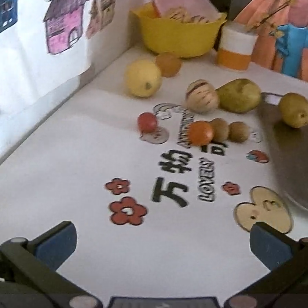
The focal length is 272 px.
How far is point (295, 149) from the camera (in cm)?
34.0
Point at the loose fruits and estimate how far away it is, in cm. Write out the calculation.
Position in the image: (217, 129)
Edge pixels: (218, 118), (222, 143)
Size in pixels = sqrt((222 - 218)**2 + (143 - 118)**2) = 25 px
Real size ~ 3.0 cm
Distance from the camera = focal length * real size / size in pixels = 272 * 3.0 / 25 = 32.6 cm
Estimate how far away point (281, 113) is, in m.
0.385
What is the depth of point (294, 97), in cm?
37.4
